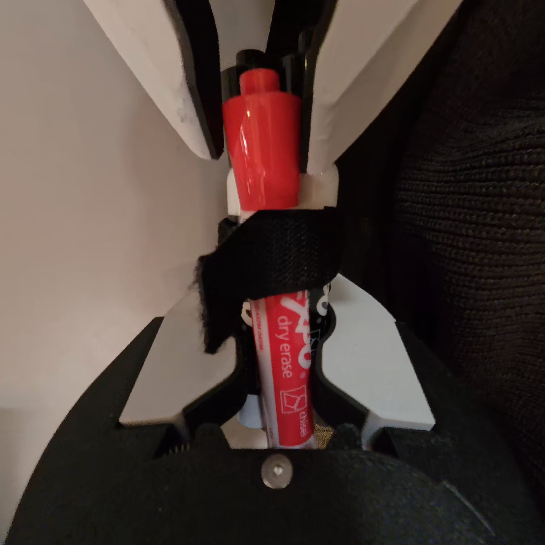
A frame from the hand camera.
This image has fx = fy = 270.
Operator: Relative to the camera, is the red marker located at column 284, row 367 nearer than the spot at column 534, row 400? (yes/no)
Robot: Yes.
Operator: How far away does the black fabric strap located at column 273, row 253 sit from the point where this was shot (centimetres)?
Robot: That's 6.1 cm.
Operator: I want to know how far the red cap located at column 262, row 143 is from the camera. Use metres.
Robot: That's 0.059 m.
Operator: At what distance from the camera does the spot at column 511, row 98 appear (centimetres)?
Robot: I'd say 13.0 cm.
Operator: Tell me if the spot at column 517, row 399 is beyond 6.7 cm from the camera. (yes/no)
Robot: Yes.
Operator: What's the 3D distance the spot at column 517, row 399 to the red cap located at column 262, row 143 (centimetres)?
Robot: Estimated: 20.2 cm.
